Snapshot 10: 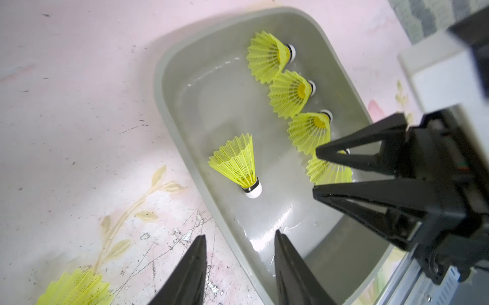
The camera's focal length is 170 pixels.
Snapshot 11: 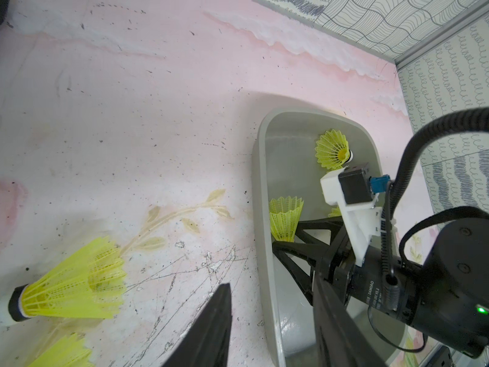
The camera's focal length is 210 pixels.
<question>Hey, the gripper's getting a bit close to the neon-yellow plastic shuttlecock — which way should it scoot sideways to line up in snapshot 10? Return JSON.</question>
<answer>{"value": "left"}</answer>
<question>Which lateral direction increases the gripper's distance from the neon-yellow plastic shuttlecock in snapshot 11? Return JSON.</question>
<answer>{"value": "left"}</answer>
